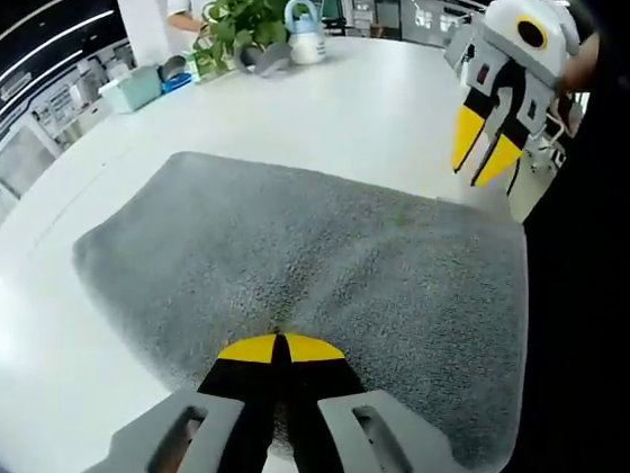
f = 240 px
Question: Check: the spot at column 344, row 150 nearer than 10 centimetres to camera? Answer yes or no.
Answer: No.

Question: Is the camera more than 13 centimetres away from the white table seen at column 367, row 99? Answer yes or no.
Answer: Yes.

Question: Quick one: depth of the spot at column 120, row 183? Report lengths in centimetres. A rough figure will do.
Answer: 24 centimetres.

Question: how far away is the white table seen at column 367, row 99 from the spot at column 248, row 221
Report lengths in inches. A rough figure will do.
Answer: 12 inches.

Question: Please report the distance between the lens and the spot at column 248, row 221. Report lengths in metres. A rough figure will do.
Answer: 0.17 metres.

